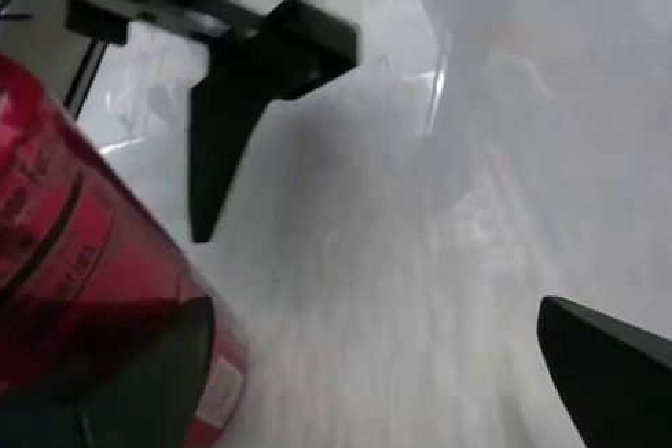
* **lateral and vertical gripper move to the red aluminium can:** 6.5 cm left, then 3.0 cm up
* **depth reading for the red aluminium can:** 7.3 cm
